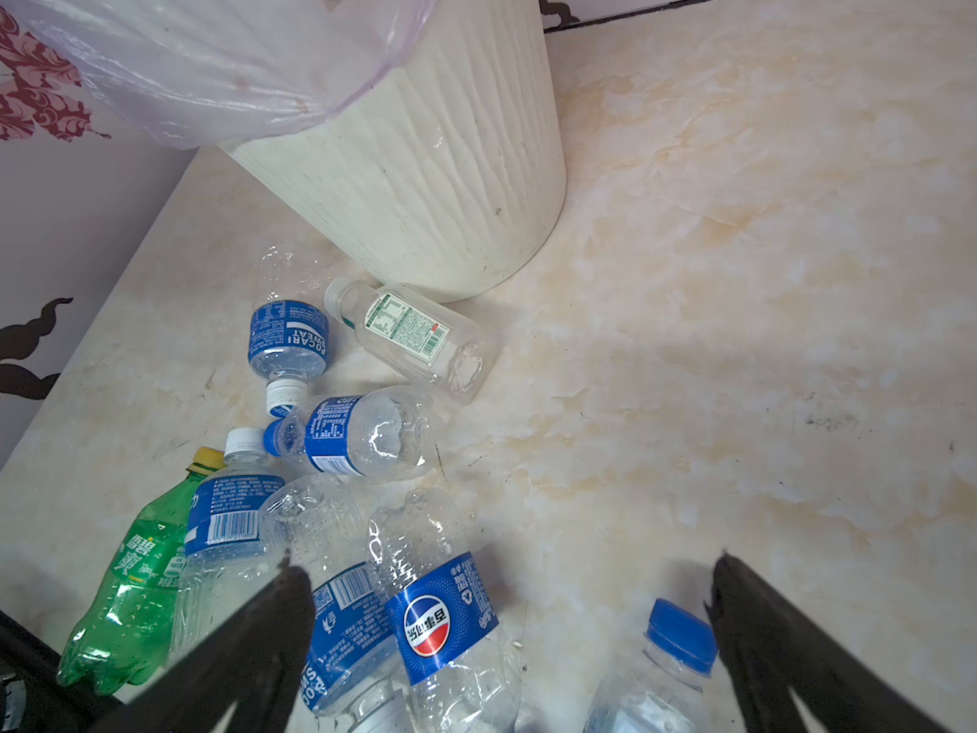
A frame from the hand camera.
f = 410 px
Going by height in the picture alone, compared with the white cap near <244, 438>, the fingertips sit lower.
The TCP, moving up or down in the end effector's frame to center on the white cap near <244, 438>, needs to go 0.125 m down.
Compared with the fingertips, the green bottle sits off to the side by 0.276 m to the left.
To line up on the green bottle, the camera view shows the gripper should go down.
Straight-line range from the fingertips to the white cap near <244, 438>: 0.325 m.
